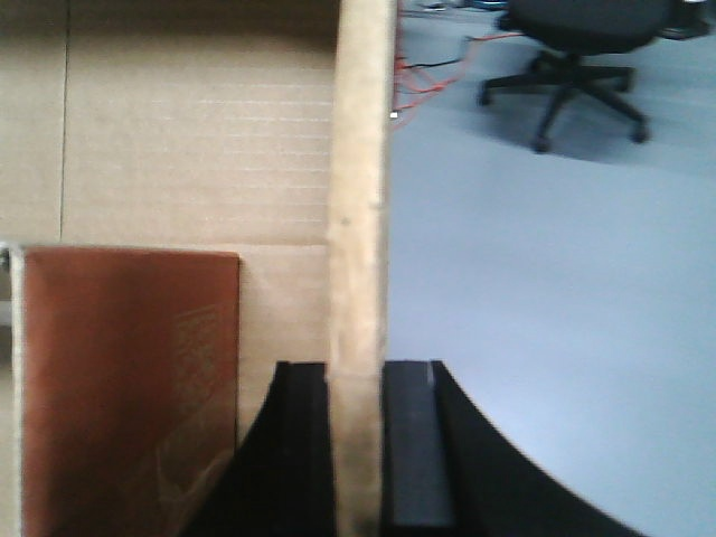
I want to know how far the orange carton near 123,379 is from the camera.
19 cm or so.
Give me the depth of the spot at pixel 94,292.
Depth: 17 cm.
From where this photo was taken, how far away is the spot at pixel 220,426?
I'd estimate 27 cm.
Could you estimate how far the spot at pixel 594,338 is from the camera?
Around 123 cm.
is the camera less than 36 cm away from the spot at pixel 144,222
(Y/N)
Y
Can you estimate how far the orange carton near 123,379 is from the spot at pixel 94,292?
Looks like 3 cm.
